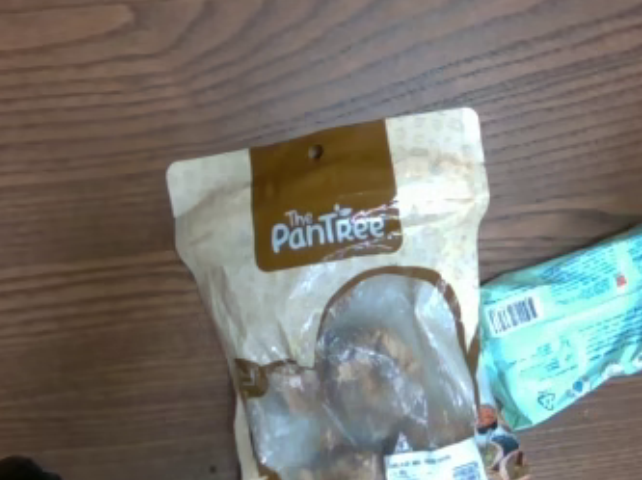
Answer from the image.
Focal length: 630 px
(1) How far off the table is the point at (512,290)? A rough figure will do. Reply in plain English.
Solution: The point at (512,290) is 2 centimeters above the table.
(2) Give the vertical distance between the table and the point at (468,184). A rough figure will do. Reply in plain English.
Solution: Relative to the table, the height of the point at (468,184) is 3 centimeters.
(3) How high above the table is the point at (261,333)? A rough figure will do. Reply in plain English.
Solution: The point at (261,333) is 3 centimeters above the table.
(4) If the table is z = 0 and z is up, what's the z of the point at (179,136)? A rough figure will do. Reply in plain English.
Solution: The point at (179,136) is 0 centimeters above the table.
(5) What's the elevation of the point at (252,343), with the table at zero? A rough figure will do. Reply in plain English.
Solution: Relative to the table, the height of the point at (252,343) is 3 centimeters.
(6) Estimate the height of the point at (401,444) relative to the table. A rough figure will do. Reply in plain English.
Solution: The point at (401,444) is 4 centimeters above the table.
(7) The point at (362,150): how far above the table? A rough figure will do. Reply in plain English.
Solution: The point at (362,150) is 3 centimeters above the table.
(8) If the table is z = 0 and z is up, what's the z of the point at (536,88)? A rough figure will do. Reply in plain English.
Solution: Relative to the table, the height of the point at (536,88) is 0 centimeters.
